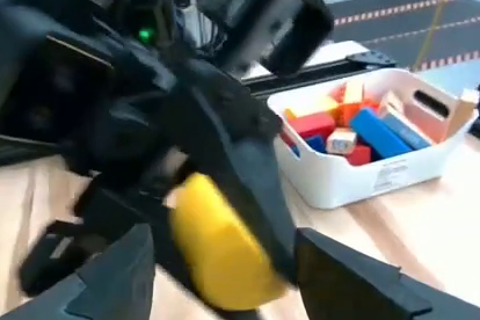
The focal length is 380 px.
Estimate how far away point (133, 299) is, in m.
0.082
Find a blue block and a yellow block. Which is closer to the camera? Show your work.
Blue block: pixel (369, 128), depth ≈ 41.3 cm
Yellow block: pixel (238, 283), depth ≈ 11.2 cm
Depths: 11.2 < 41.3
Closer to the camera: yellow block
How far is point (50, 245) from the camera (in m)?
0.165
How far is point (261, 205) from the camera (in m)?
0.121
